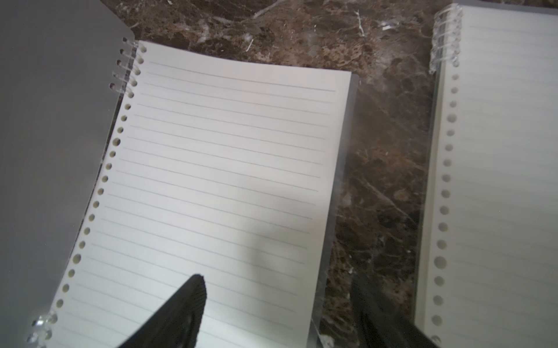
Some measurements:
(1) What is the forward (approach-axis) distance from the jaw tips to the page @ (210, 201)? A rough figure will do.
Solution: 6 centimetres
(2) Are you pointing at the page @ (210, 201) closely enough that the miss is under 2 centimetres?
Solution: No
